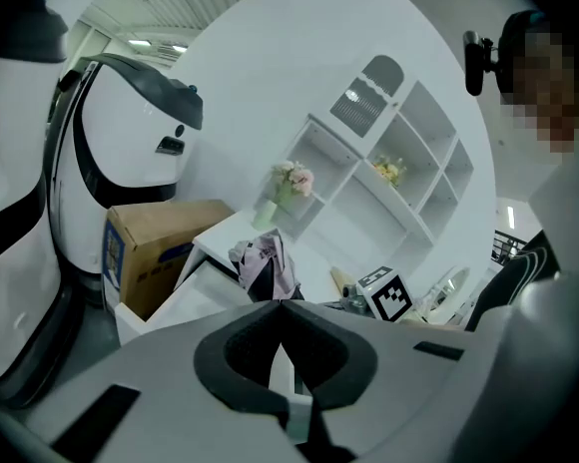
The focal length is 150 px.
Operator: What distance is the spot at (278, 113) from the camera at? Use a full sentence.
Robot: Seen from the camera, the spot at (278, 113) lies at a depth of 75.0 centimetres.
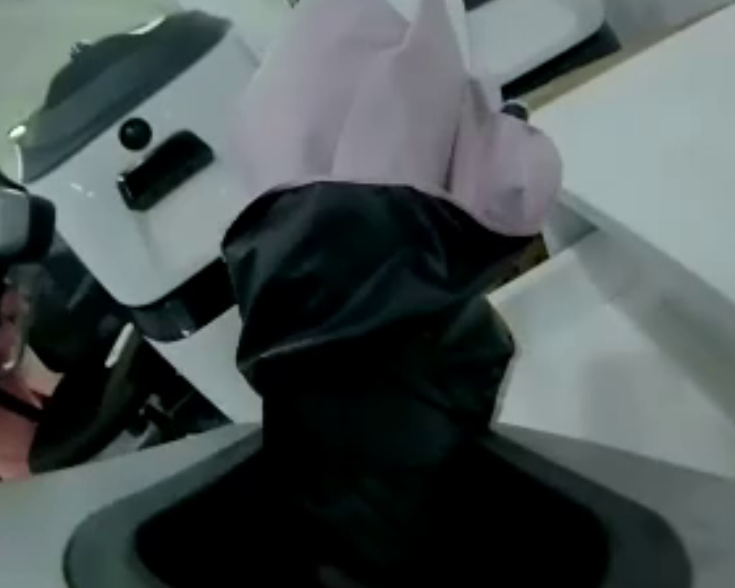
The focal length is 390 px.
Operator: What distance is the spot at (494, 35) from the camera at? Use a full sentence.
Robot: Seen from the camera, the spot at (494, 35) lies at a depth of 57.8 centimetres.
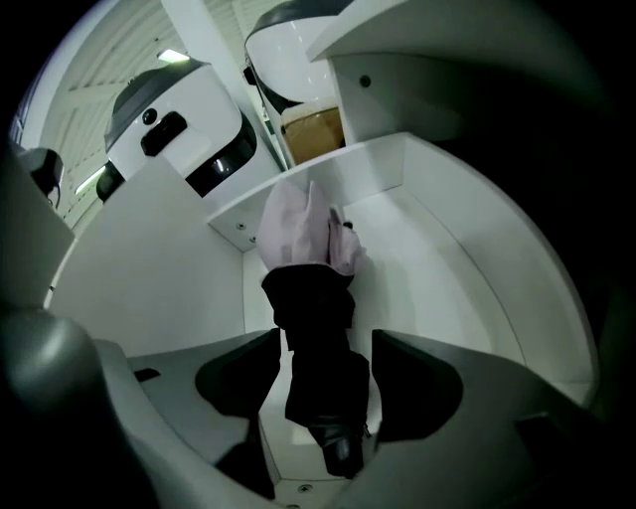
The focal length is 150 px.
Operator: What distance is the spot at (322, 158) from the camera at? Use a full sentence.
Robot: Seen from the camera, the spot at (322, 158) lies at a depth of 18.4 centimetres.
